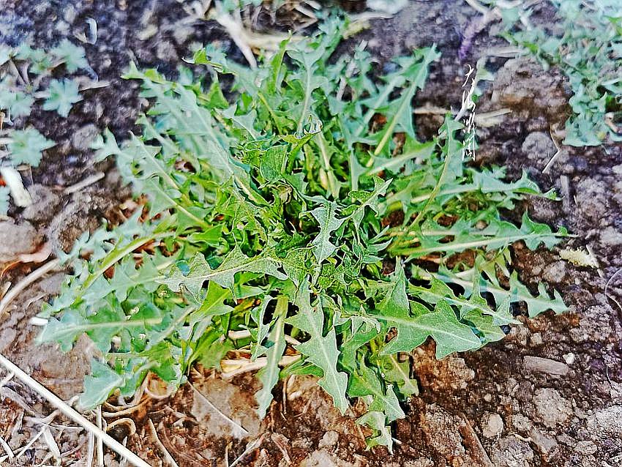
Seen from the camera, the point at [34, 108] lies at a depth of 65.4 centimeters.
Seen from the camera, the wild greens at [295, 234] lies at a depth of 50.4 centimeters.
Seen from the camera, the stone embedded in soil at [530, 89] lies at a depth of 63.4 centimeters.
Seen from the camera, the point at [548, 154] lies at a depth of 60.7 centimeters.
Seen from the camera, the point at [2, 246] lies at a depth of 60.0 centimeters.
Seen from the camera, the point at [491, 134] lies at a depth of 61.8 centimeters.
